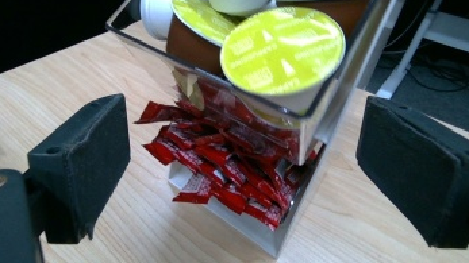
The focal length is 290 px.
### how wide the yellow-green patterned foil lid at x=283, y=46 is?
My estimate is 5.3 cm.

